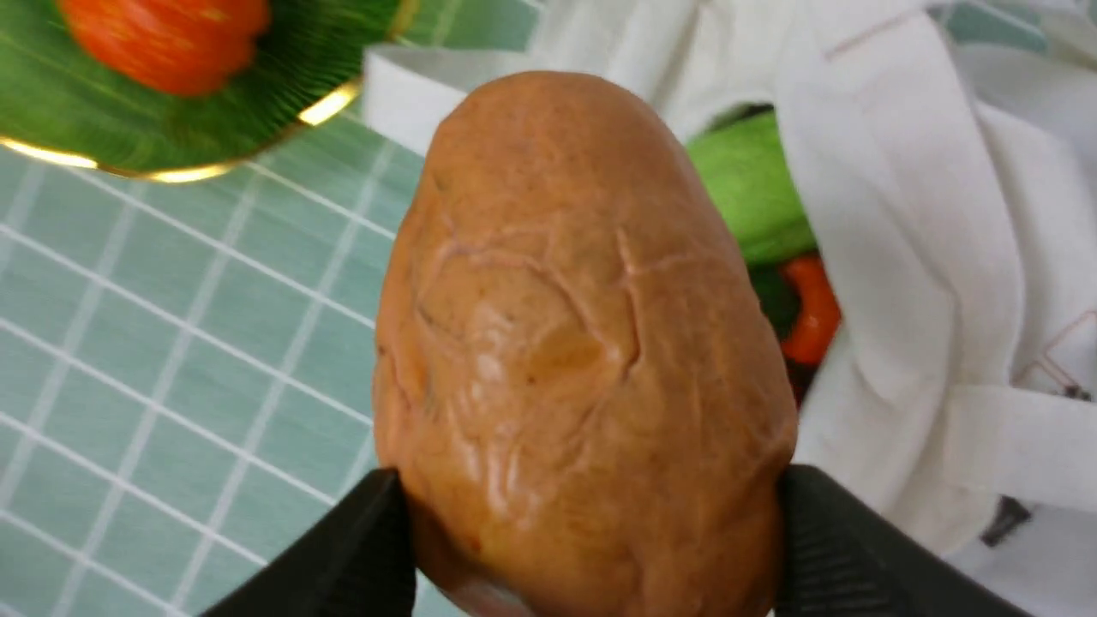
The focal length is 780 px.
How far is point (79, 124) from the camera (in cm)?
32.8
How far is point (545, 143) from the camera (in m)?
0.105
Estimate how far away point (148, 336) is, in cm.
35.9
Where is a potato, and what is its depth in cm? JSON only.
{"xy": [583, 343], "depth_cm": 9.4}
